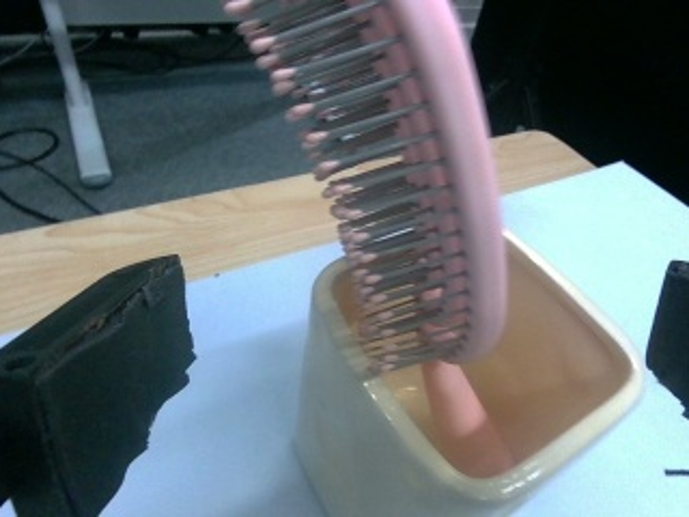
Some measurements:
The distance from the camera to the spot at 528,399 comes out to 0.18 m.
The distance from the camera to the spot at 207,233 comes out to 0.33 m.
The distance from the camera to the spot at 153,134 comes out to 1.42 m.
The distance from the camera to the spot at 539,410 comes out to 0.18 m.
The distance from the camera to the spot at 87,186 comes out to 1.23 m.
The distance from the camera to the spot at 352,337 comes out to 0.13 m.
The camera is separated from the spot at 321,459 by 0.17 m.
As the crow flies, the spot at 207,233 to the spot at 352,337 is 0.23 m.
